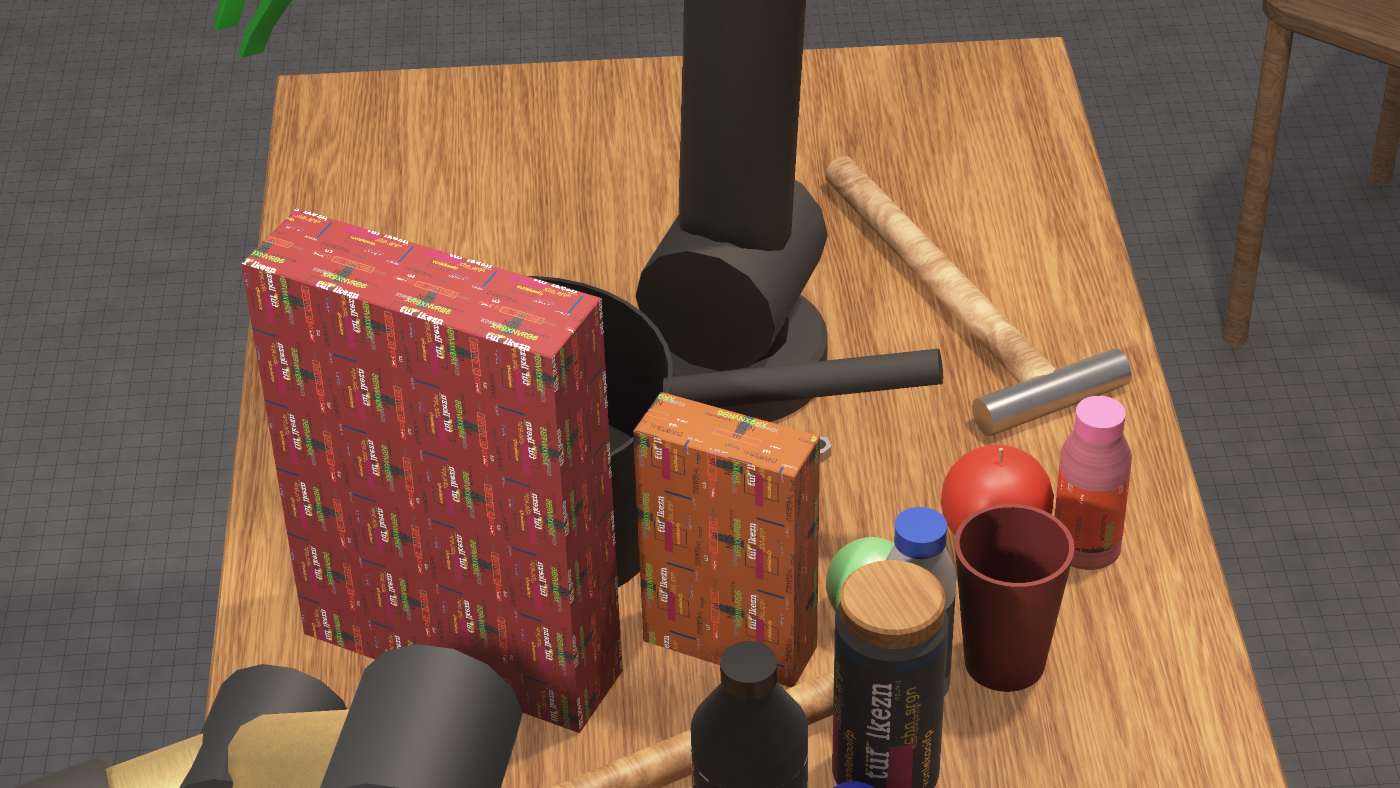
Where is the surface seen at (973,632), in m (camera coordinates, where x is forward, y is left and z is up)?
(1.551, -0.162, -0.141)

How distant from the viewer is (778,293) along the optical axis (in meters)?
1.700

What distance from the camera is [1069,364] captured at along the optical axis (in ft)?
5.802

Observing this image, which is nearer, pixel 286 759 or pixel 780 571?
pixel 286 759

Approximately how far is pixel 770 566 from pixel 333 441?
10.33 inches

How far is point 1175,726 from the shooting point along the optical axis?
1552 millimetres

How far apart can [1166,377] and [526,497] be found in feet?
5.361

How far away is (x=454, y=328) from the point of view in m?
1.387

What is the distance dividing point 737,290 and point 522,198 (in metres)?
0.327

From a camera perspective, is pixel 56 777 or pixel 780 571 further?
pixel 780 571

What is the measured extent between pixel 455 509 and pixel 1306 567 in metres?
1.464

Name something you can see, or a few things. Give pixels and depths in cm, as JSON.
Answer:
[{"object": "hammer", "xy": [980, 317], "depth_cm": 180.9}, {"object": "bottle", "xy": [749, 726], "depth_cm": 137.4}]

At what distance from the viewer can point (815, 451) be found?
1.492 metres

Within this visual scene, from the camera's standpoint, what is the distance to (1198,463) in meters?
2.844

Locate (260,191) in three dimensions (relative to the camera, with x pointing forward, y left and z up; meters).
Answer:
(3.257, 0.547, 0.252)

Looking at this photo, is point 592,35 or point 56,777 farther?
point 592,35

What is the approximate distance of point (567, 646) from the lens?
4.954ft

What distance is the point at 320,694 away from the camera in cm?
128.1
